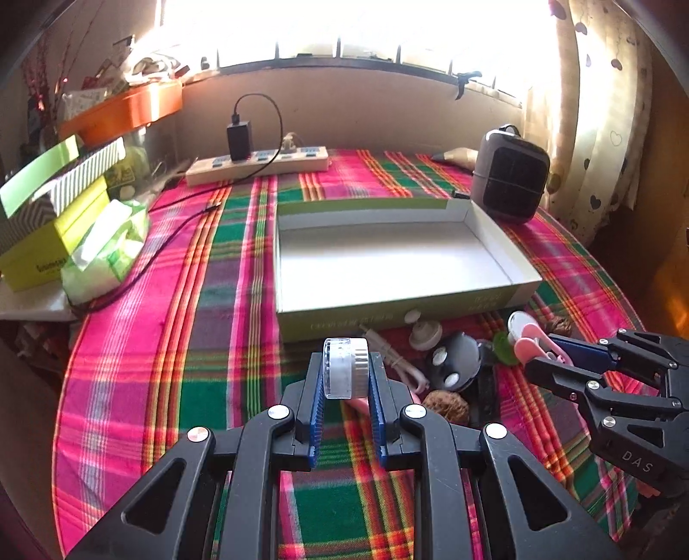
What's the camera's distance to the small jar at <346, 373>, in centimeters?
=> Roughly 10 centimeters
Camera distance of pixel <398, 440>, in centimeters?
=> Roughly 7 centimeters
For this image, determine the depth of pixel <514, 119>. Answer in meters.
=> Roughly 0.52 meters
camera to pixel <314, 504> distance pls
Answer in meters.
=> Roughly 0.11 meters
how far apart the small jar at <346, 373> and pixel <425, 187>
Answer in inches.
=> Roughly 15 inches
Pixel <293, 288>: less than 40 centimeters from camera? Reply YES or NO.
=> YES
